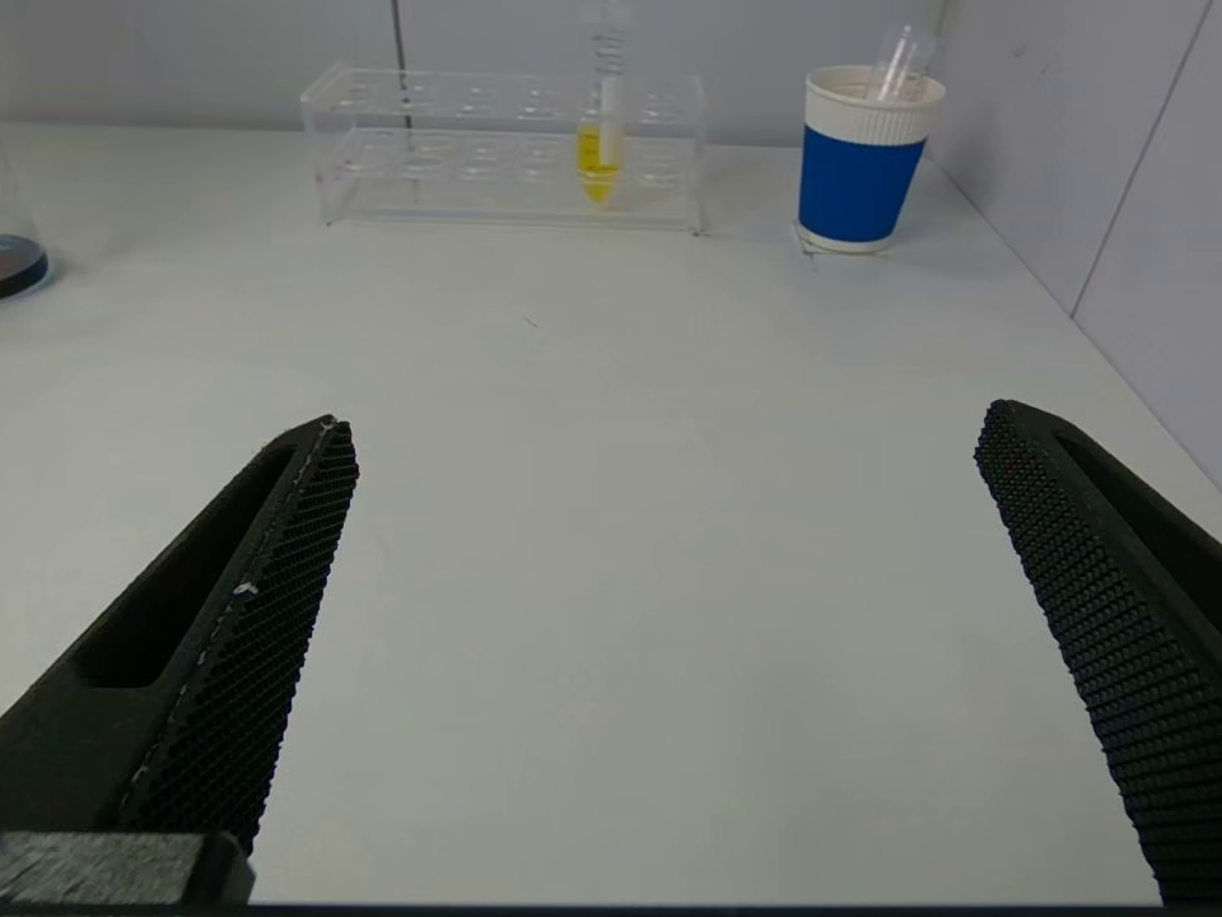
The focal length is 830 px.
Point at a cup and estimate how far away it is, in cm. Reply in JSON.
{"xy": [866, 131], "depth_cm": 45.0}
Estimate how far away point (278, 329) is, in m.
0.414
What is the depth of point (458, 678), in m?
0.258
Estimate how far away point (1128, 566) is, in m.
0.090
